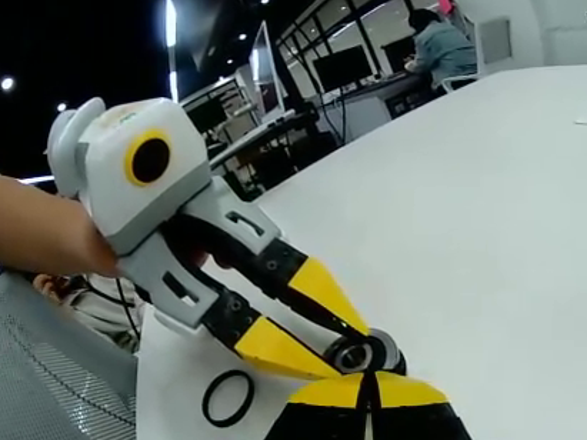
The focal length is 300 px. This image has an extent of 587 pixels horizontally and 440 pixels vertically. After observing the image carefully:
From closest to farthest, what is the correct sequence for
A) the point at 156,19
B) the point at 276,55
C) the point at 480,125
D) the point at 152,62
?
1. the point at 480,125
2. the point at 276,55
3. the point at 156,19
4. the point at 152,62

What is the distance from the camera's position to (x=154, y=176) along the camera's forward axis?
0.470 feet

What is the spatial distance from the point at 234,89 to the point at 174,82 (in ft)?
3.84

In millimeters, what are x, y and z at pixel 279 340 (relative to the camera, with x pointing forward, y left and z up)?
(128, 8, -53)

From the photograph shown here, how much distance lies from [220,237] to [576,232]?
0.725ft

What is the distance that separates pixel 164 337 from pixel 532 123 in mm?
527

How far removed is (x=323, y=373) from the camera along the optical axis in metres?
0.12

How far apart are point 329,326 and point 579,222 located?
0.18 m

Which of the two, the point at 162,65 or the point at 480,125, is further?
the point at 162,65

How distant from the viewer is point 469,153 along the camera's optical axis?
0.31m

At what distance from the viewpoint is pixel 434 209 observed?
244 mm

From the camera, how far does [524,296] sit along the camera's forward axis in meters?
0.12

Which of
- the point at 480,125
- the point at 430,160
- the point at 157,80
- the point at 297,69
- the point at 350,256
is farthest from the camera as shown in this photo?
the point at 297,69

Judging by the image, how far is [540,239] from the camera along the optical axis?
14.5 centimetres

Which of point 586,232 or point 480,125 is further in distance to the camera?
point 480,125

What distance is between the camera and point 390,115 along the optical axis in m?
1.98

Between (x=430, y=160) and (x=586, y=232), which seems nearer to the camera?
(x=586, y=232)

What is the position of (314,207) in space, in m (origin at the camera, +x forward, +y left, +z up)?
(0.390, -0.027, 0.016)

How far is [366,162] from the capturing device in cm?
46.2

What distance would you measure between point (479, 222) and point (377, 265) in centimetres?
8.5

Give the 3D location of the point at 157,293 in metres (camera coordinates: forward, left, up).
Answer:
(0.142, 0.071, -0.036)

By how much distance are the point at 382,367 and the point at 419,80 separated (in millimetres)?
2228

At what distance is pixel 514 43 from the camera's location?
1352 millimetres
